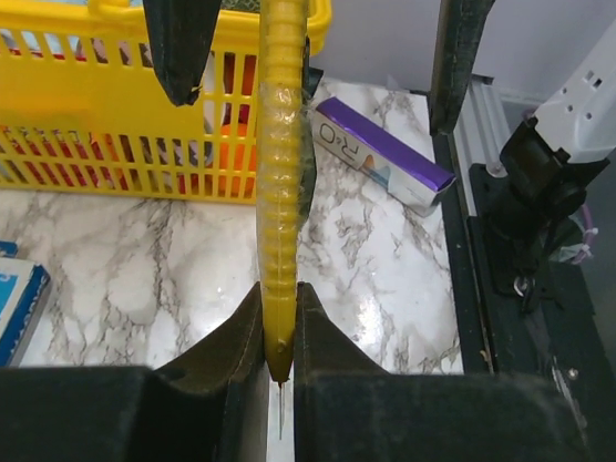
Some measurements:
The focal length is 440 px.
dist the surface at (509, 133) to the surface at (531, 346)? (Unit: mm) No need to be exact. Approximately 341 millimetres.
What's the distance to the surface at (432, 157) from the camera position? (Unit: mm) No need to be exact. About 599 millimetres.
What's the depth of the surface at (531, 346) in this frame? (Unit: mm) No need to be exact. Its depth is about 448 millimetres.
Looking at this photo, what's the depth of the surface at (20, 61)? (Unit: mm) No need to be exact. Somewhere near 323 millimetres.
